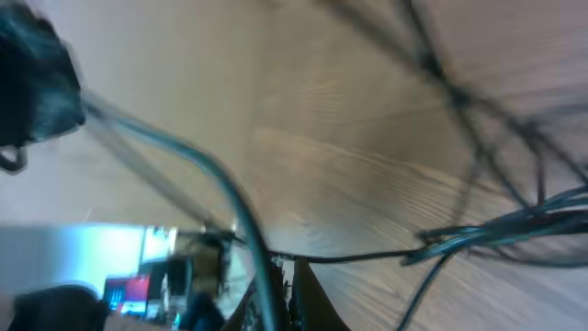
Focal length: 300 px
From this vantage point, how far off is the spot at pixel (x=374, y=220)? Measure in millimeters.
425 millimeters
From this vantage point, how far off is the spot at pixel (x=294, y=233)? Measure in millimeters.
632 millimeters
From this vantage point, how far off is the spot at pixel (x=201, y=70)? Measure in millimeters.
910 millimeters
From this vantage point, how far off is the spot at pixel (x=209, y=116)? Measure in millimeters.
943 millimeters
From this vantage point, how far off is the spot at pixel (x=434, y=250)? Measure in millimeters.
333 millimeters
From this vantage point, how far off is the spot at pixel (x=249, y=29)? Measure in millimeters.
948 millimeters
